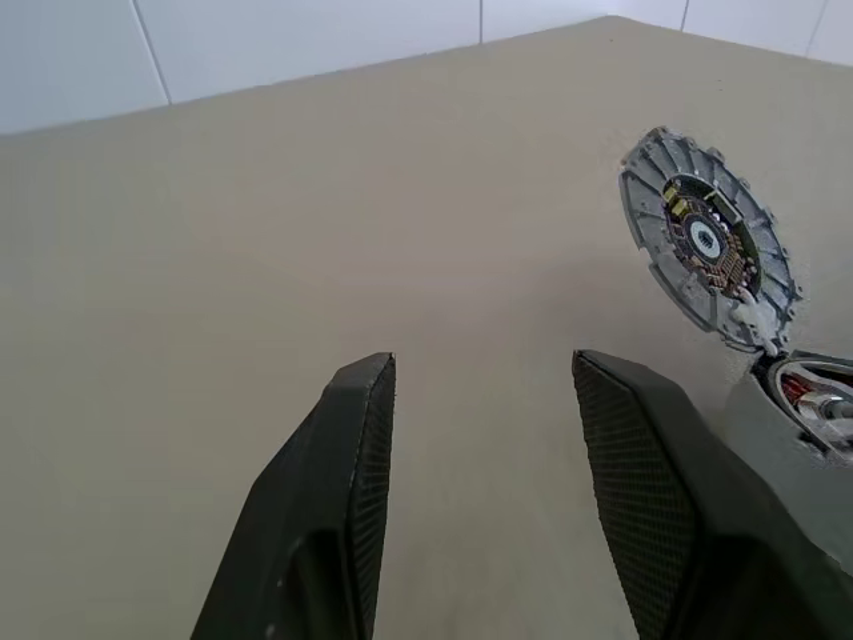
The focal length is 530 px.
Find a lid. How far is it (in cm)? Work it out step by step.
Location: (697, 219)
Opposite edges: (637, 147), (787, 341)
Span in pixels = sqrt((787 - 637)^2 + (341 - 147)^2) = 245 px
Physical span ≈ 9.0 cm
Distance = focal length * physical span / span in pixels = 530 * 9.0 / 245 = 19.5 cm
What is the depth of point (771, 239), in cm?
19.5
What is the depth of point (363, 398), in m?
0.08
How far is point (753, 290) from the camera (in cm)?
18.7
